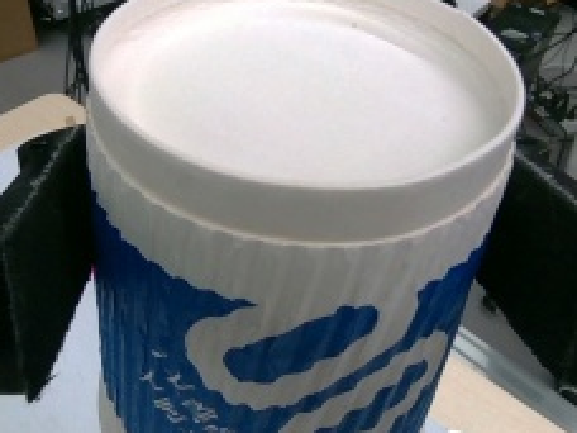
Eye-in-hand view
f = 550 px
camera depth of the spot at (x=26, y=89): 70 inches
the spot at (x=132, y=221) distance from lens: 3 inches
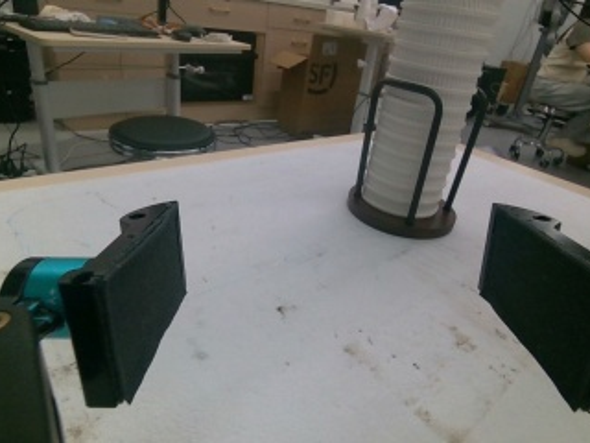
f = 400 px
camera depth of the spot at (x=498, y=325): 11 inches
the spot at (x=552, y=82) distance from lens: 108 inches
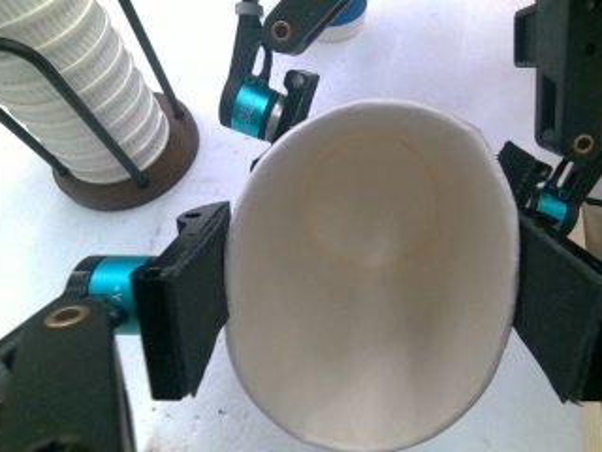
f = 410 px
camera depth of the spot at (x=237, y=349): 4 inches
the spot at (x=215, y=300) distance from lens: 3 inches
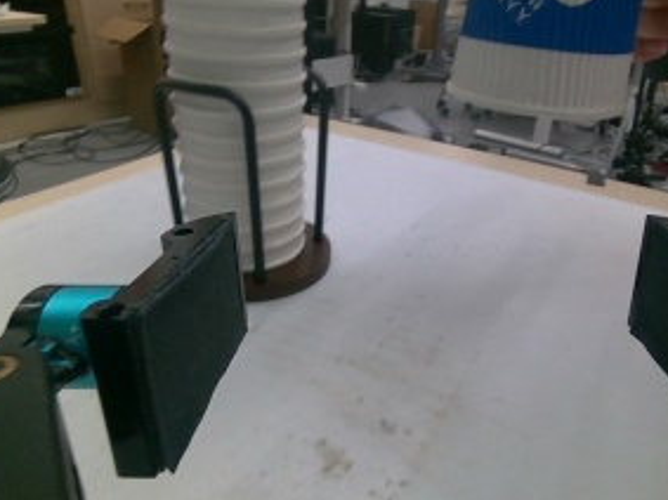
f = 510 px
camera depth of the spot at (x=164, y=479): 9 inches
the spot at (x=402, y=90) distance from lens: 142 inches
